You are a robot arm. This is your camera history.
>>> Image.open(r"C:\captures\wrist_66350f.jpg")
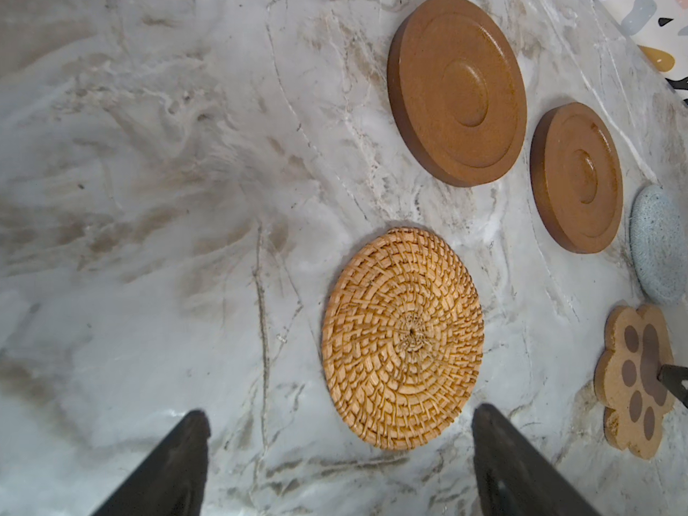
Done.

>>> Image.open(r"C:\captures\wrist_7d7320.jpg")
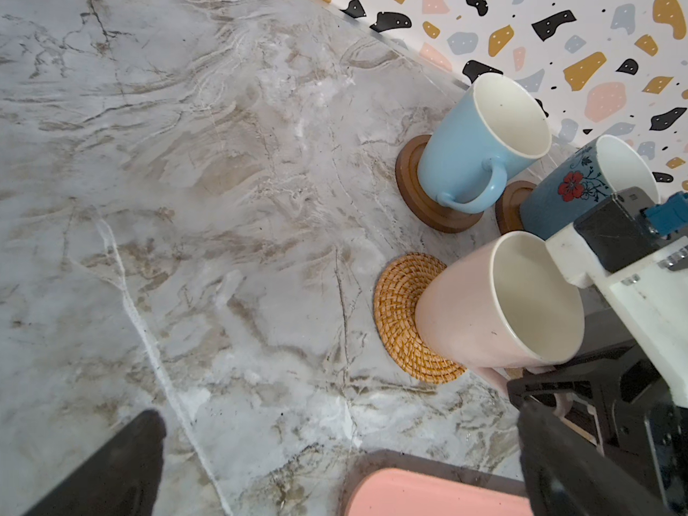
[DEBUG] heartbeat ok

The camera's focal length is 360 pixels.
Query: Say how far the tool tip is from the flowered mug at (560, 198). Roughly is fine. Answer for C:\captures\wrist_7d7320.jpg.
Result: Estimated at 348 millimeters.
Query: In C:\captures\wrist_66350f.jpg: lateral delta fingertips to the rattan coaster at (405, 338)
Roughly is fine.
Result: Should be 35 millimeters right.
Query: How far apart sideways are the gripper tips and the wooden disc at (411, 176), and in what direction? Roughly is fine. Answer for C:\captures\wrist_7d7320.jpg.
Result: Approximately 74 millimeters right.
